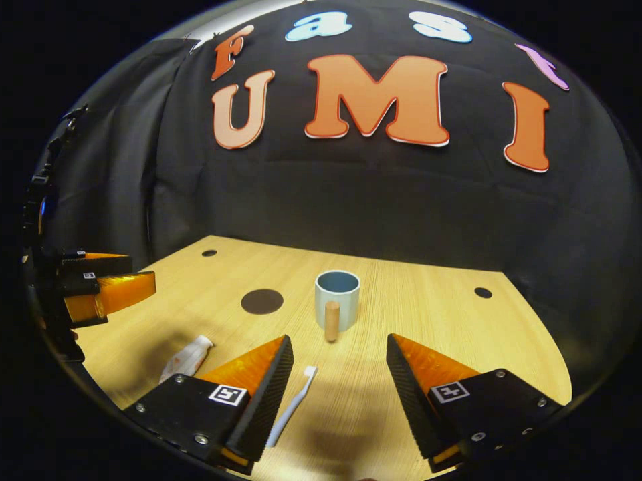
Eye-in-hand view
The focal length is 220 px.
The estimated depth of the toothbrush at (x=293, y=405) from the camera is 20.1 centimeters.
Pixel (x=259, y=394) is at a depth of 6.8 centimeters.
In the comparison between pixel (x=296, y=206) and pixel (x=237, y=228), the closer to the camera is pixel (x=296, y=206).
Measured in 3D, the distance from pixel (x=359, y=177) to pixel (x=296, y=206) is 21.5 centimeters.
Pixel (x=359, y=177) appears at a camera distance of 52.6 centimeters.
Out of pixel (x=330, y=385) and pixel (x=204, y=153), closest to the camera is pixel (x=330, y=385).
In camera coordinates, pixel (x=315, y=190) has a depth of 58.8 centimeters.
